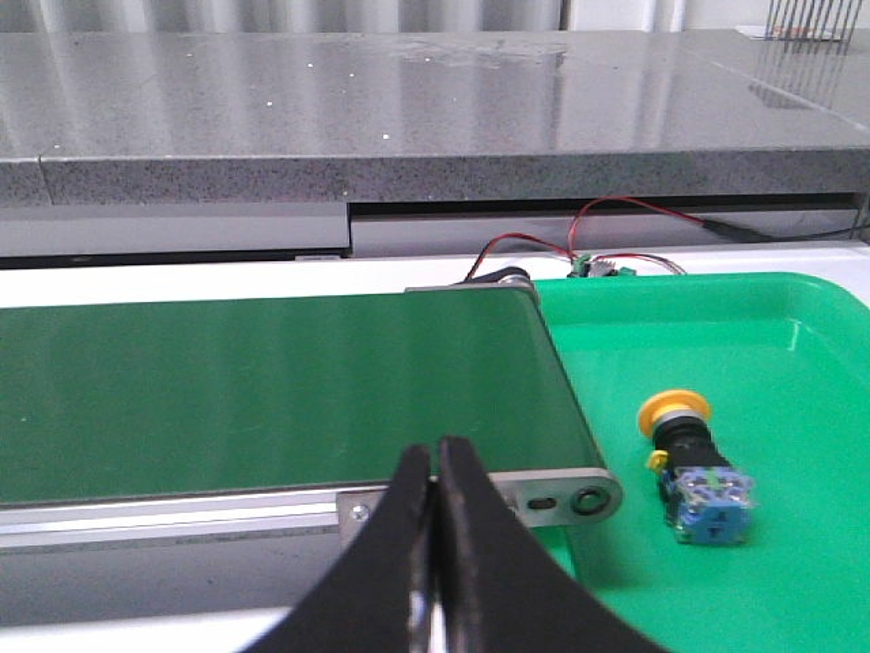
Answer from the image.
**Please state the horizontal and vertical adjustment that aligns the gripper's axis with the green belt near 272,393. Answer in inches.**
3.0 inches left, 2.9 inches down.

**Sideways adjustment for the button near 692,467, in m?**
0.121 metres right.

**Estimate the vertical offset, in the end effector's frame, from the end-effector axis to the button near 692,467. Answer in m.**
0.109 metres down.

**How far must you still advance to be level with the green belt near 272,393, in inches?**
Approx. 7.1 inches.

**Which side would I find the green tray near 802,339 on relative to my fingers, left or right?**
Right.

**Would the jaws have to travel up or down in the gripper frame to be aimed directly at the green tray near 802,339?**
Down.

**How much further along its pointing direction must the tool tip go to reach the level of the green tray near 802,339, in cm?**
Approx. 31.2 centimetres.

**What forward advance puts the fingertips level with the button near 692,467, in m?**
Approx. 0.170 metres.

